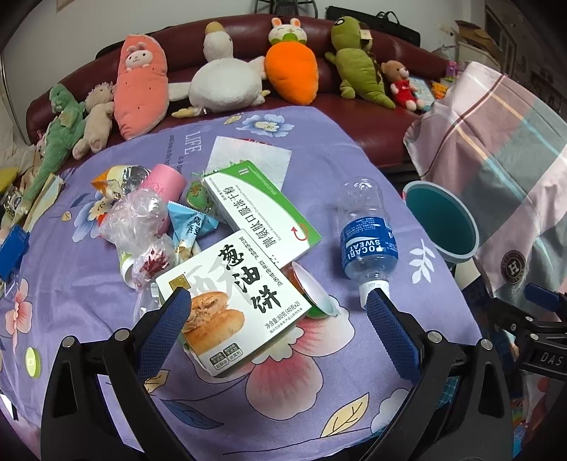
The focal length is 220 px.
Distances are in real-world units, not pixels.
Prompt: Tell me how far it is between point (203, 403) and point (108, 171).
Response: approx. 34 cm

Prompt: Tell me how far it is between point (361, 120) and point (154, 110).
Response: approx. 80 cm

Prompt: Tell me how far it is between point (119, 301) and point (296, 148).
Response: approx. 40 cm

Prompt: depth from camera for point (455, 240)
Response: approx. 44 cm

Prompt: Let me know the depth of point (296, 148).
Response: approx. 41 cm

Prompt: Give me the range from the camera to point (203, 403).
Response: approx. 15 cm

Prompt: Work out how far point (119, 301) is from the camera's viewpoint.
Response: approx. 21 cm

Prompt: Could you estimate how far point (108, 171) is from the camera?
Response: approx. 26 cm

